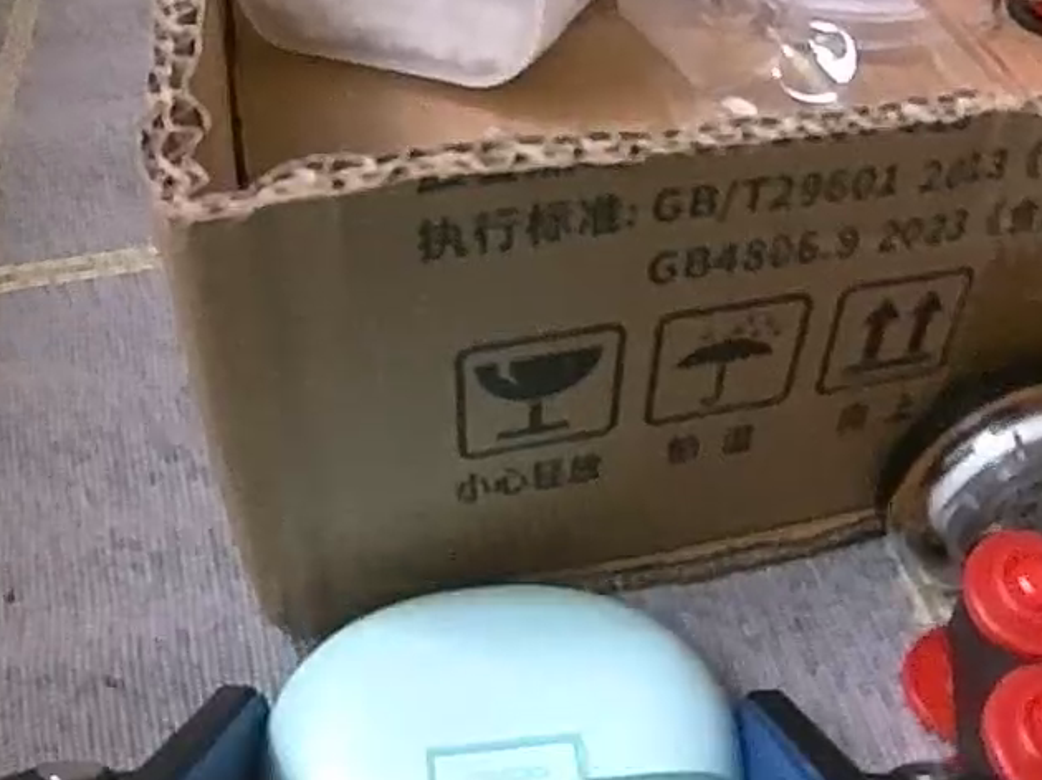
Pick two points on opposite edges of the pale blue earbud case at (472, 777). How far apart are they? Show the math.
Real size ≈ 5.1 cm
Endpoints: (270, 777), (740, 777)
Size in pixels = 740 − 270 = 470 px
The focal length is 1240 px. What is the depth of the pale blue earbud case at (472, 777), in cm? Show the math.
Depth = focal length × real size / size in pixels = 1240 × 5.1 / 470 = 13.5 cm
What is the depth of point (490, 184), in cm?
12.2
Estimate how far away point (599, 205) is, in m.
0.13
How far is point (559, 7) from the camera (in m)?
0.22
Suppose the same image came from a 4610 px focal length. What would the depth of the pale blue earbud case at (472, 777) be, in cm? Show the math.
Depth = focal length × real size / size in pixels = 4610 × 5.1 / 470 = 50.0 cm
